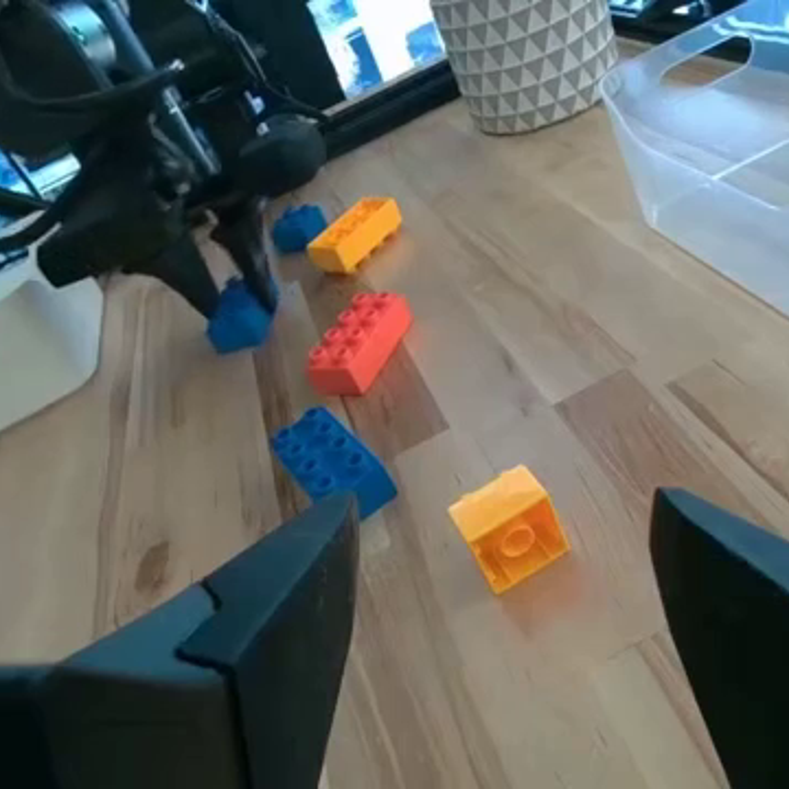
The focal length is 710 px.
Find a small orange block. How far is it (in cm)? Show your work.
Pixel: (507, 518)
Opposite edges: (487, 485), (536, 570)
Size in the image = √((536 − 487)² + (570 − 485)²) = 98 px
Physical size ≈ 3.6 cm
Distance = focal length × physical size / size in the image = 710 × 3.6 / 98 = 26.1 cm
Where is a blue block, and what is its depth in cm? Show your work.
Pixel: (332, 463)
Opposite edges: (307, 493), (358, 442)
Size in the image = √((358 − 307)² + (493 − 442)²) = 72 px
Physical size ≈ 3.2 cm
Distance = focal length × physical size / size in the image = 710 × 3.2 / 72 = 31.6 cm
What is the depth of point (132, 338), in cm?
55.1
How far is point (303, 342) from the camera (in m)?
0.45
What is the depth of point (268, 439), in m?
0.38
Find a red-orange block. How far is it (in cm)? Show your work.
Pixel: (351, 353)
Opposite edges: (323, 391), (398, 294)
Size in the image = √((398 − 323)² + (391 − 294)²) = 123 px
Physical size ≈ 7.0 cm
Distance = focal length × physical size / size in the image = 710 × 7.0 / 123 = 40.4 cm
